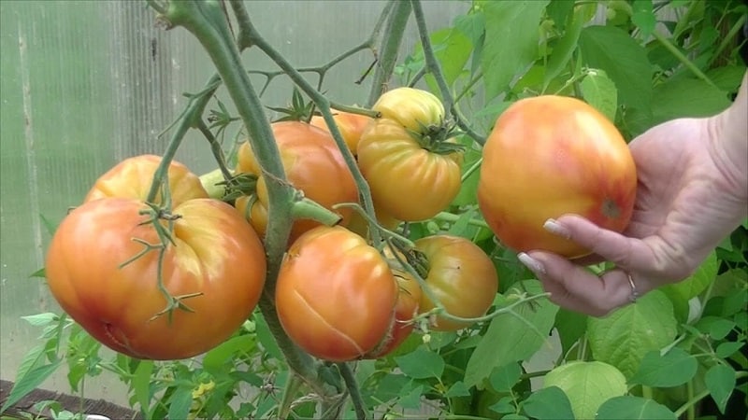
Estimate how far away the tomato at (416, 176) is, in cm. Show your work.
Edges: (357, 160), (461, 160)
Actual size ≈ 5.0 cm
Size in pixels = 461 - 357 = 104 px
Focal length ≈ 770 px
Depth = focal length · actual size / size in pixels = 770 · 5.0 / 104 = 37.0 cm
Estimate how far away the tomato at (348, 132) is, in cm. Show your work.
Edges: (312, 116), (360, 138)
Actual size ≈ 2.7 cm
Size in pixels = √((360 - 312)² + (138 - 116)²) = 53 px
Depth = focal length · actual size / size in pixels = 770 · 2.7 / 53 = 39.2 cm
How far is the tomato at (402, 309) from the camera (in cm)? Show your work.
Edges: (402, 271), (373, 359)
Actual size ≈ 4.3 cm
Size in pixels = √((402 - 373)² + (359 - 271)²) = 93 px
Depth = focal length · actual size / size in pixels = 770 · 4.3 / 93 = 35.6 cm
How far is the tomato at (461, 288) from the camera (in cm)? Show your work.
Edges: (439, 235), (460, 329)
Actual size ≈ 4.9 cm
Size in pixels = √((460 - 439)² + (329 - 235)²) = 96 px
Depth = focal length · actual size / size in pixels = 770 · 4.9 / 96 = 39.3 cm
